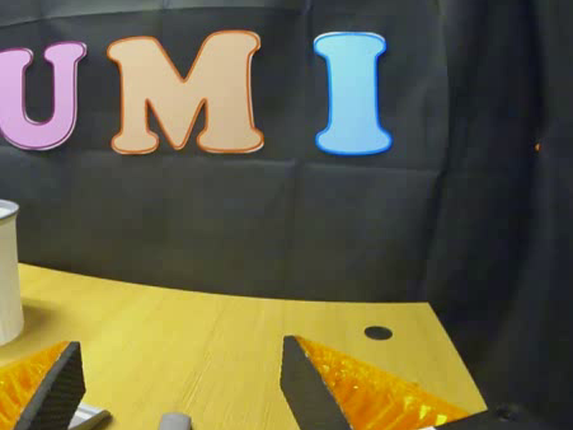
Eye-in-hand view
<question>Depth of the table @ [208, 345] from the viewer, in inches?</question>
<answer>Roughly 21.6 inches</answer>
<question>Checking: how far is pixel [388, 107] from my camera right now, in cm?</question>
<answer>Roughly 62.1 centimetres</answer>
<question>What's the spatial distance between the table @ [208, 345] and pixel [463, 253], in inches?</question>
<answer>Roughly 17.5 inches</answer>
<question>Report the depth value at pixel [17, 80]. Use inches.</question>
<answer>Roughly 25.1 inches</answer>
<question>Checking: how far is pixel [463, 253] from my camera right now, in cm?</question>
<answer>Roughly 67.1 centimetres</answer>
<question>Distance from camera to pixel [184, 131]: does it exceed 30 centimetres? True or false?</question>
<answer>True</answer>
